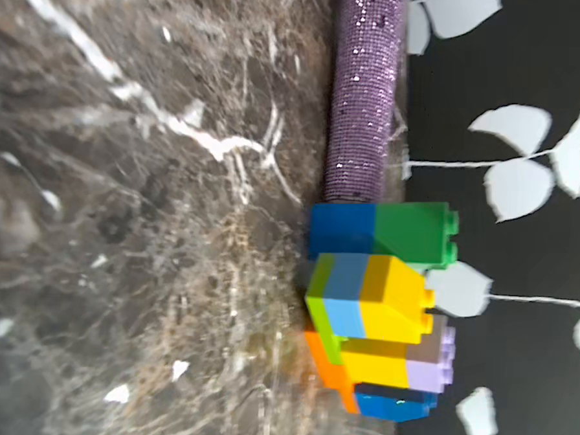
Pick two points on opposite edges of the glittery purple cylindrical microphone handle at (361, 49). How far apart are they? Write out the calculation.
Actual size ≈ 3.7 cm
Edges: (338, 48), (398, 53)
Size in pixels = √((398 - 338)² + (53 - 48)²) = 60 px
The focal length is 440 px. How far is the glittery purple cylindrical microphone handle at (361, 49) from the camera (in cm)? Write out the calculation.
Depth = focal length × actual size / size in pixels = 440 × 3.7 / 60 = 27.1 cm
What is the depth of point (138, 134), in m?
0.129
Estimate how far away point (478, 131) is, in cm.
59.7
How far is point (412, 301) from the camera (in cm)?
23.0
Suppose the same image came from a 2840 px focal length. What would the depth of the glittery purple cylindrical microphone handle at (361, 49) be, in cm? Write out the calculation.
Depth = focal length × actual size / size in pixels = 2840 × 3.7 / 60 = 175.1 cm
